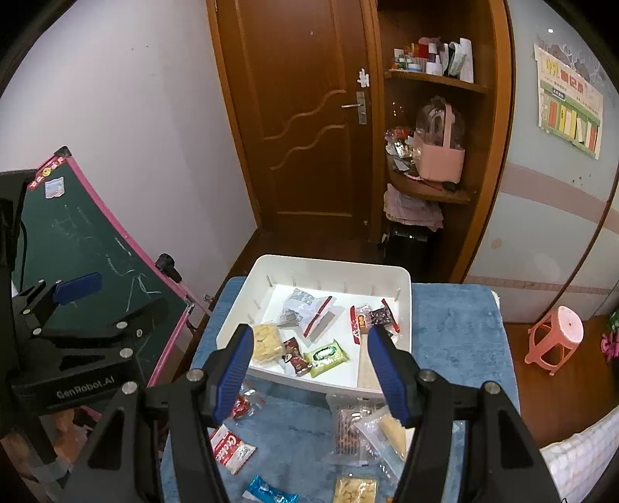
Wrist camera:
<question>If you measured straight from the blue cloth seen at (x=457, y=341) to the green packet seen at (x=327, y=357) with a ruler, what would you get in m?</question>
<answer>about 0.262 m</answer>
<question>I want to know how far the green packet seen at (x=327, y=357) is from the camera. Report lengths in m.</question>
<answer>about 0.399 m</answer>
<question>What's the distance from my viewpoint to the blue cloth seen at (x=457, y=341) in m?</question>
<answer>about 0.388 m</answer>
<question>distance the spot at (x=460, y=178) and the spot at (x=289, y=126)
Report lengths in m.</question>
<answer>about 0.972 m</answer>
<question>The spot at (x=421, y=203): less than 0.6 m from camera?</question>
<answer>no</answer>
